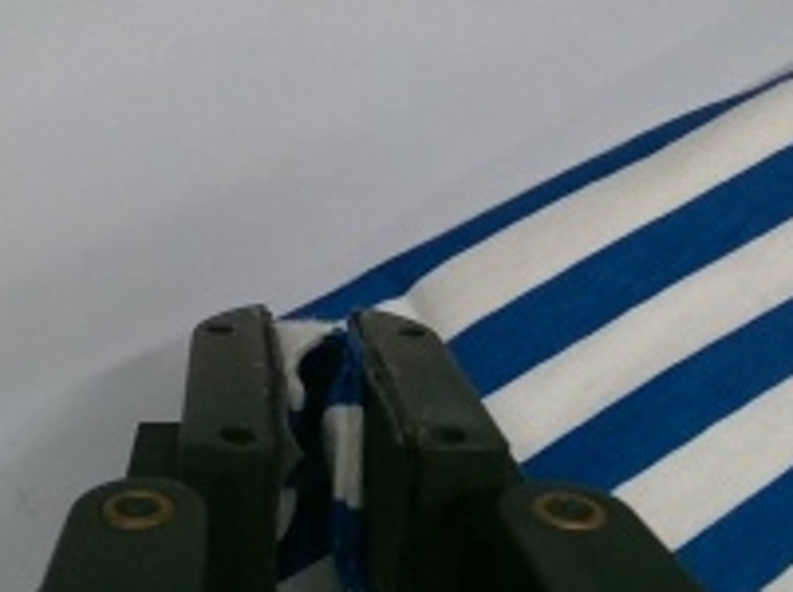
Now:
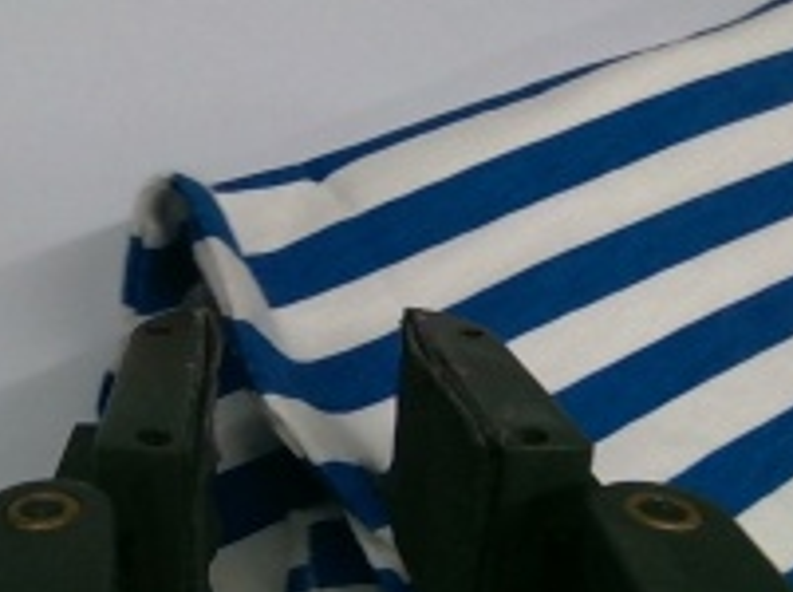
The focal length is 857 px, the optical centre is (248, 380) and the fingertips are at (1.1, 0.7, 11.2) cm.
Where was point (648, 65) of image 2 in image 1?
[788, 100]
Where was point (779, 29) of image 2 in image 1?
out of view
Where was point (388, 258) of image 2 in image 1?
[487, 386]
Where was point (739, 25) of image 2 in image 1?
out of view
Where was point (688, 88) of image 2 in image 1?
out of view
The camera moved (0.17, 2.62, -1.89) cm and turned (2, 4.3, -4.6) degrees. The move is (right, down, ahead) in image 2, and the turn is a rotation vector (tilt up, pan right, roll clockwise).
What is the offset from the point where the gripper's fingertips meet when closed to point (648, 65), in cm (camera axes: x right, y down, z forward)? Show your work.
Same point in image 1: (788, 100)
Lens distortion: small
Corrected for the turn = (788, 100) rotated by (-2, -4.3, 4.6) degrees = (716, 183)
Shift in y = 183 − 65 = 118 px
Pixels from centre = 183 − 380 = -197 px
Depth = (focal length × move down − pixels from centre × move ahead) / shift = (857 × 2.62 − (-197) × (-1.89)) / 118 = (2245.34 − 372.33) / 118 = 1873.01 / 118 = 15.9 cm
Right of the camera = (x − centre x) × depth / focal length = (648 − 248) × 15.9 / 857 = 7.4 cm
Down from the camera = (y − centre y) × depth / focal length = (65 − 380) × 15.9 / 857 = -5.8 cm
From the fingertips = (right, down, depth) − fingertips = (7.4, -5.8, 15.9) − (1.1, 0.7, 11.2) = (6.3, -6.5, 4.7) cm
Is that point where the fingertips would close? no
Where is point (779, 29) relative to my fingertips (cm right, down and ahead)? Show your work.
Same point in image 1: out of view, so can't triangulate
Estimated depth ≈ 16.1 cm
Right of the camera ≈ 10.1 cm
Down from the camera ≈ -6.7 cm
From the fingertips = (right, down, depth) − fingertips = (10.1, -6.7, 16.1) − (1.1, 0.7, 11.2) = (9.0, -7.4, 4.9) cm
Is that point where the fingertips would close? no
